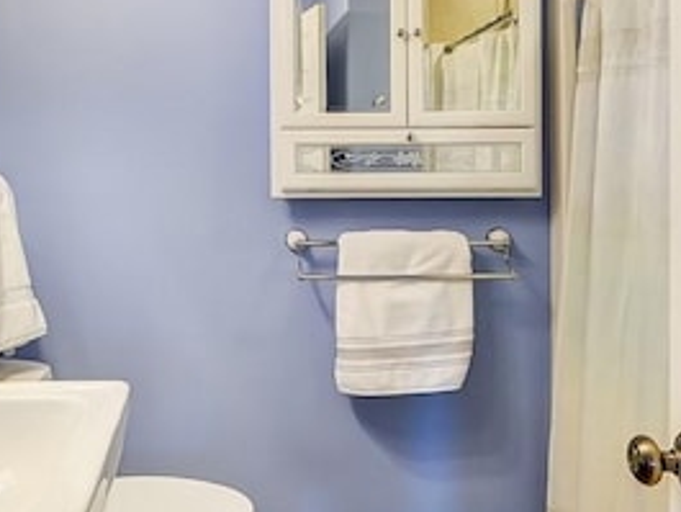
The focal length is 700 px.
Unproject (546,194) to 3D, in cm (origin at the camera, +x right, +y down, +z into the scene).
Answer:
(57, -19, 219)

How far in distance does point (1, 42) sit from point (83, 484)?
1485mm

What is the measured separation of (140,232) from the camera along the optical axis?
6.66ft

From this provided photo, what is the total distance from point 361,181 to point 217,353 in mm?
664

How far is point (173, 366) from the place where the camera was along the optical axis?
209 centimetres

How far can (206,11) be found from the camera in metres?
1.97

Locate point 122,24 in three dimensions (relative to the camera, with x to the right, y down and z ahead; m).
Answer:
(-0.65, -0.68, 1.93)

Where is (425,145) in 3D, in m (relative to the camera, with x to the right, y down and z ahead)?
(0.22, -0.32, 2.03)

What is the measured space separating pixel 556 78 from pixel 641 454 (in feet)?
4.73

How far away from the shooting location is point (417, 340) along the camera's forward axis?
207 cm

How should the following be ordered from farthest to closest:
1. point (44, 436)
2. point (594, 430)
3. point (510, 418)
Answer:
point (510, 418)
point (594, 430)
point (44, 436)

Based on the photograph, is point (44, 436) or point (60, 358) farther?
point (60, 358)

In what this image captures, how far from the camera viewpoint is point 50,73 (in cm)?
192

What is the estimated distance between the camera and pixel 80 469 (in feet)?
3.18

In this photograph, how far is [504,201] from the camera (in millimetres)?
2184

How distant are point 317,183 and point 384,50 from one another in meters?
0.42

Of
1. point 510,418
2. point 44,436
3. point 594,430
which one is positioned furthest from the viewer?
point 510,418

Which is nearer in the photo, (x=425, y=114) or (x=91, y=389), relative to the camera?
(x=91, y=389)

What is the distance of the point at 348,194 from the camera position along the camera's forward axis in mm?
2020

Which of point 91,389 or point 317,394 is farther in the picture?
point 317,394

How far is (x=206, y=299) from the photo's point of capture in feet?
6.84

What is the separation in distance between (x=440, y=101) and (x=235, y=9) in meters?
0.65

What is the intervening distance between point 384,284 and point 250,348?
0.44 metres
